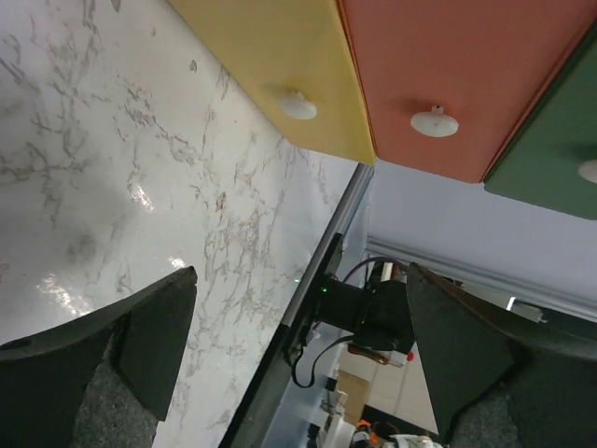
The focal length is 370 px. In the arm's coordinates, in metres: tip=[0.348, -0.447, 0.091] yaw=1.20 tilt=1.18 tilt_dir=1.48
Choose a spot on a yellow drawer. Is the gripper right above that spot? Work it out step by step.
Yellow drawer: at (284, 50)
Spot straight below the gripper: (149, 227)
Gap right in the image: about 0.041 m
Gap up in the image: about 0.075 m
Image right, in the arm's axes = (cos(yaw), sin(yaw)) = (cos(1.20), sin(1.20)) = (0.362, 0.932)
Image up, in the arm's axes = (-sin(yaw), cos(yaw)) = (-0.932, 0.362)
Move = gap right * image right + gap up * image up = 0.041 * (0.362, 0.932) + 0.075 * (-0.932, 0.362) = (-0.055, 0.065) m
Goal = tip + move = (0.348, -0.447) + (-0.055, 0.065) = (0.293, -0.382) m
Distance to move = sqrt((-0.055)^2 + 0.065^2) = 0.085 m
Lined up (within 0.02 m)? 0.085 >= 0.02, so no
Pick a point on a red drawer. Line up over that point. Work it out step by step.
Red drawer: at (479, 60)
Spot straight below the gripper: (149, 227)
Gap right in the image: about 0.040 m
Gap up in the image: about 0.077 m
Image right, in the arm's axes = (cos(yaw), sin(yaw)) = (cos(1.20), sin(1.20)) = (0.362, 0.932)
Image up, in the arm's axes = (-sin(yaw), cos(yaw)) = (-0.932, 0.362)
Move = gap right * image right + gap up * image up = 0.040 * (0.362, 0.932) + 0.077 * (-0.932, 0.362) = (-0.057, 0.065) m
Goal = tip + move = (0.348, -0.447) + (-0.057, 0.065) = (0.291, -0.382) m
Distance to move = sqrt((-0.057)^2 + 0.065^2) = 0.086 m
Lined up before moving (within 0.02 m)? 0.086 >= 0.02, so no
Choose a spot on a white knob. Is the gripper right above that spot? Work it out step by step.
White knob: at (293, 105)
Spot straight below the gripper: (149, 227)
Gap right in the image: about 0.066 m
Gap up in the image: about 0.045 m
Image right, in the arm's axes = (cos(yaw), sin(yaw)) = (cos(1.20), sin(1.20)) = (0.362, 0.932)
Image up, in the arm's axes = (-sin(yaw), cos(yaw)) = (-0.932, 0.362)
Move = gap right * image right + gap up * image up = 0.066 * (0.362, 0.932) + 0.045 * (-0.932, 0.362) = (-0.018, 0.078) m
Goal = tip + move = (0.348, -0.447) + (-0.018, 0.078) = (0.330, -0.369) m
Distance to move = sqrt((-0.018)^2 + 0.078^2) = 0.080 m
Lined up (within 0.02 m)? 0.080 >= 0.02, so no
